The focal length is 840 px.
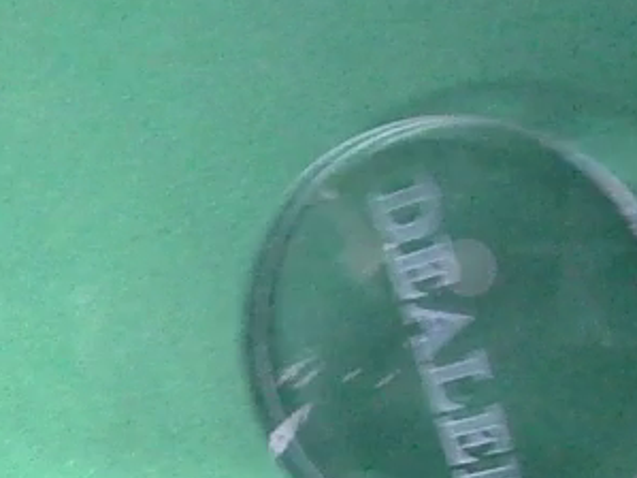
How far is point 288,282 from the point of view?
0.126 meters

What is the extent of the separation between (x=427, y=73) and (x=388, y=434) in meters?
0.051

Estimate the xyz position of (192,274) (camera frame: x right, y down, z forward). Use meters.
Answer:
(-0.019, 0.006, 0.134)

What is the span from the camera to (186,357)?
136mm

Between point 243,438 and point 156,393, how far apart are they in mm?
17

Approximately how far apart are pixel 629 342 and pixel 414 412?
0.033 metres

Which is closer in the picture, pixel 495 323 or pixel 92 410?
pixel 495 323

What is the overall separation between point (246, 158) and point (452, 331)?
4.0cm

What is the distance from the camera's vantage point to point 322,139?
0.123m

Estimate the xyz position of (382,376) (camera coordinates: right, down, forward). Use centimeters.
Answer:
(0.9, 2.0, 12.0)

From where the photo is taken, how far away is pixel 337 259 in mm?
123

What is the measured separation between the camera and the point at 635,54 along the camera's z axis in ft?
0.335

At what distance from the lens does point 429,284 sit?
11.6 cm

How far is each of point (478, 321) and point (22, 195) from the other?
80 mm

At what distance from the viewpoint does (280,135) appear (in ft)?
0.412

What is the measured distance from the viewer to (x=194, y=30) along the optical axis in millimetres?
131

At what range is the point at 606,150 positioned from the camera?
10.4 cm

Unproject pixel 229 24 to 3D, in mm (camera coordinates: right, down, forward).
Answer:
(-12, -30, 128)

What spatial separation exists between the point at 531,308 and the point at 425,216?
0.019 m

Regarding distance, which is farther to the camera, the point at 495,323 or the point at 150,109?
the point at 150,109

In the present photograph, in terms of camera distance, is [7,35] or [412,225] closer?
[412,225]
